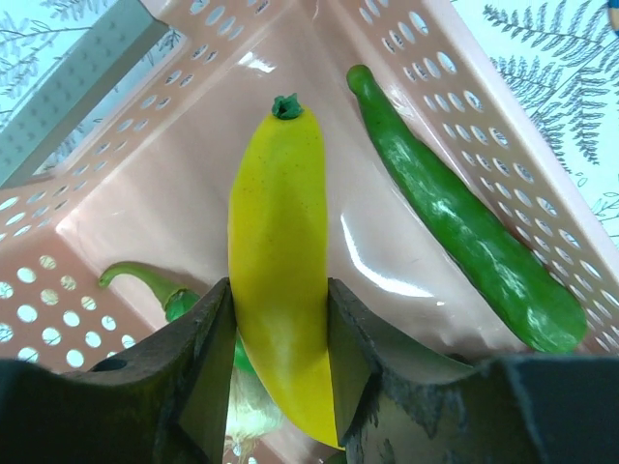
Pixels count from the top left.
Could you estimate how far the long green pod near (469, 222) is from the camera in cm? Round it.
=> 20 centimeters
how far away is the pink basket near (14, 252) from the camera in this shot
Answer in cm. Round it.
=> 19 centimeters
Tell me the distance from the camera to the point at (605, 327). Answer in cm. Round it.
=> 19 centimeters
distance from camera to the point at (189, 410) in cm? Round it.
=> 7 centimeters
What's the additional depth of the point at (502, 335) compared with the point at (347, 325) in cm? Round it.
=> 14 centimeters
